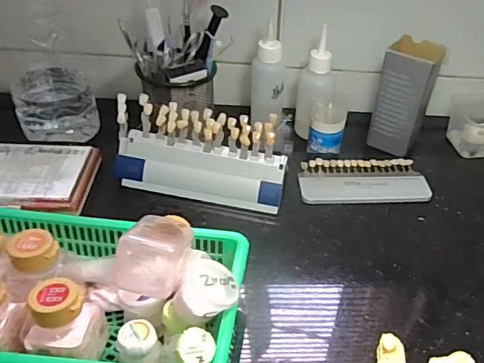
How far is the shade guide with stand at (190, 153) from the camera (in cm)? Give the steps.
Edges: (118, 138), (286, 169)
Actual span ≈ 17.7 cm
Span in pixels = sqrt((286 - 118)^2 + (169 - 138)^2) = 171 px
Focal length ≈ 470 px
Distance from the camera = focal length * actual span / span in pixels = 470 * 17.7 / 171 = 48.6 cm
